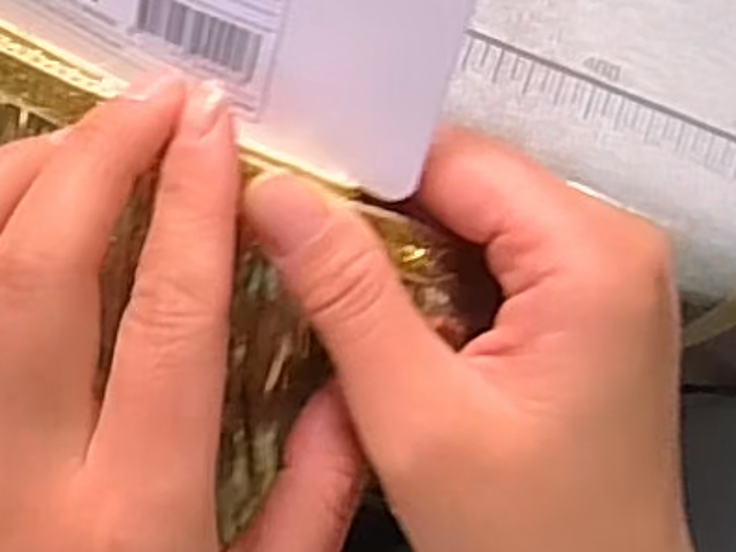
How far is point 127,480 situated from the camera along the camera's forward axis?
186mm

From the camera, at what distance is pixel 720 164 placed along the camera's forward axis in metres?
0.338

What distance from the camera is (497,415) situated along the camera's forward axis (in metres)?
0.194

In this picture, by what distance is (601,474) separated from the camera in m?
0.198

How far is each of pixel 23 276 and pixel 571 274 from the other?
9.3cm

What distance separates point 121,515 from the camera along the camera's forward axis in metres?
0.186

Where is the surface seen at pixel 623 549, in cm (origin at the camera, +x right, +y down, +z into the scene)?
(4.6, 4.8, 20.4)

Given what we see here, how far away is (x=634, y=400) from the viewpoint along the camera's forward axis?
0.198 metres

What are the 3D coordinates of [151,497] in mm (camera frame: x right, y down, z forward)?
(-36, 36, 186)

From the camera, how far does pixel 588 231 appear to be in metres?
0.194

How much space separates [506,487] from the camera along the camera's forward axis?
0.194 meters

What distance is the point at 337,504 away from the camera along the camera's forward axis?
221mm

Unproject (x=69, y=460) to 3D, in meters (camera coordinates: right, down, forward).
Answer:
(-0.051, 0.031, 0.191)
